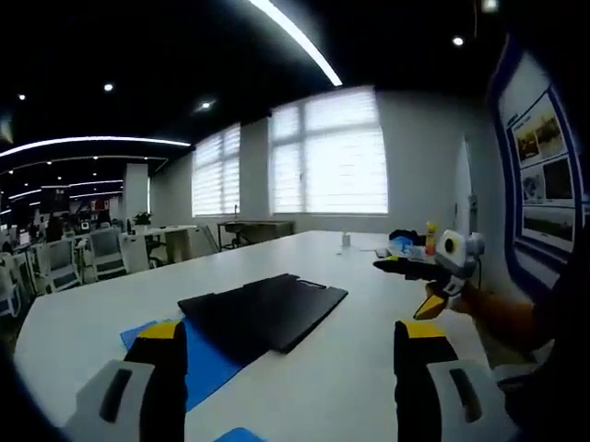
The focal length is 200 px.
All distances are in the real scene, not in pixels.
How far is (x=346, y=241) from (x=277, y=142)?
2.19 m

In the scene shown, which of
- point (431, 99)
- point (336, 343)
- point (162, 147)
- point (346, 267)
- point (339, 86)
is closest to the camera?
point (336, 343)

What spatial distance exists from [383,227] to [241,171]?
245.5 cm

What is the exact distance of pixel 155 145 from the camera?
3.60 m

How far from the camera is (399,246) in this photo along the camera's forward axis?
3.382ft

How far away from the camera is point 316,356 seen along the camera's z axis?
0.939 ft

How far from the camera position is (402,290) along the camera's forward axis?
51.1 cm

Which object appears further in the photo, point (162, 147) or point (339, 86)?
point (162, 147)

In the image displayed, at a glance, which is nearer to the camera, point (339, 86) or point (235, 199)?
point (339, 86)

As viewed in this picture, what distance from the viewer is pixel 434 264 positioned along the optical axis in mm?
287

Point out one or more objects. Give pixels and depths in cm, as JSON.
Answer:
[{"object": "long white table", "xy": [351, 351], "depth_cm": 29.2}]

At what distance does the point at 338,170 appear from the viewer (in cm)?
234.8

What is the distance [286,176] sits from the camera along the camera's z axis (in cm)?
276.1

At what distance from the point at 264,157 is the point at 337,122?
127.0cm

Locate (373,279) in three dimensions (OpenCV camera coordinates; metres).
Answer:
(0.284, 0.160, 0.626)

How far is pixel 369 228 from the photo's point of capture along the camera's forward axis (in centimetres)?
222.1

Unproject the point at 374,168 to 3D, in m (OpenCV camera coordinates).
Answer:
(0.986, -0.777, 2.100)

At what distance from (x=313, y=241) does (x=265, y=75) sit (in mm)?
2390
